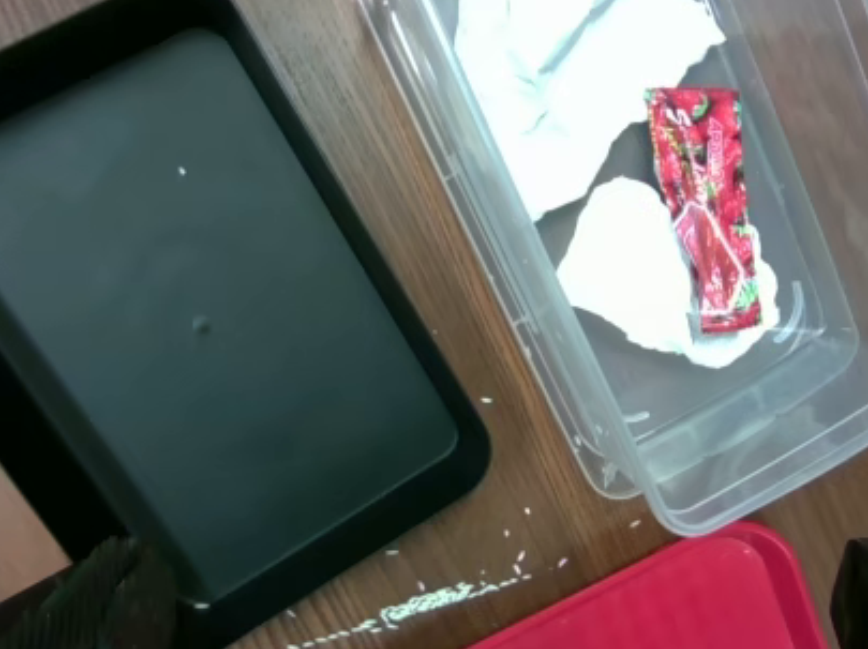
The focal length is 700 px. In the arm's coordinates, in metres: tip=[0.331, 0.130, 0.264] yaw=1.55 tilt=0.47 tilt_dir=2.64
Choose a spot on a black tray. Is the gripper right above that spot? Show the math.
Black tray: at (84, 210)
Going straight down, the gripper lands at: (380, 370)
Error right in the picture ≈ -0.139 m
Error up in the picture ≈ 0.078 m
Picture right, in the arm's axes = (cos(yaw), sin(yaw)) = (cos(1.55), sin(1.55)) = (0.021, 1.000)
Picture up, in the arm's axes = (-sin(yaw), cos(yaw)) = (-1.000, 0.021)
Move = error right × picture right + error up × picture up = -0.139 × (0.021, 1.000) + 0.078 × (-1.000, 0.021) = (-0.081, -0.137) m
Target = tip + move = (0.331, 0.130) + (-0.081, -0.137) = (0.250, -0.007) m
Distance to move = √((-0.081)² + (-0.137)²) = 0.159 m
Lined up (within 0.02 m)? 0.159 ≥ 0.02, so no
